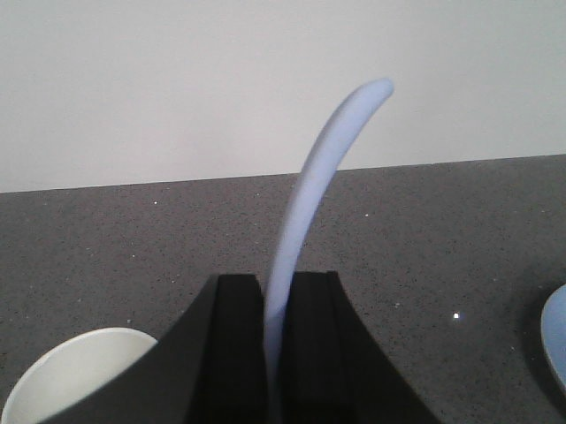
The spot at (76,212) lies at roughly 596 mm from the camera.
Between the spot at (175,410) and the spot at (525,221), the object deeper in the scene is the spot at (525,221).
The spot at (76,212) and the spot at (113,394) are 582 mm apart.
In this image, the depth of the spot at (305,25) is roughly 562 mm.
